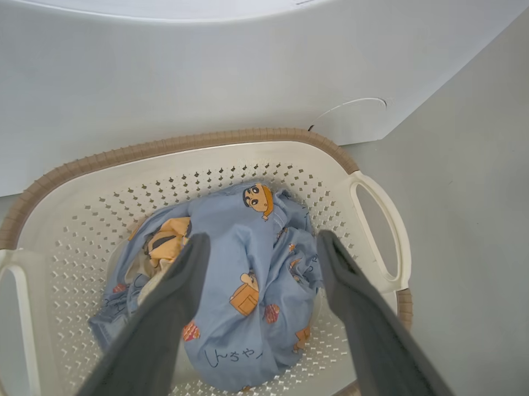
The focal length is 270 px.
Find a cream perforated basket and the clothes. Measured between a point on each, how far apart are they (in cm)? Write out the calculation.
Cream perforated basket: at (85, 181), depth ≈ 20.1 cm
Clothes: at (249, 286), depth ≈ 23.9 cm
Gap in the image plane ≈ 15.2 cm
Depth gap = 23.9 − 20.1 = 3.8 cm
Distance = √(gap in the image plane² + depth gap²) = √(15.2² + 3.8²) = 15.7 cm
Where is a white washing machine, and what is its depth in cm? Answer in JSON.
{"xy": [139, 82], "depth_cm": 17.9}
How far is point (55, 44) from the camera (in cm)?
13.6
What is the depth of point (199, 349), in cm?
23.1
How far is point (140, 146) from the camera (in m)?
0.22
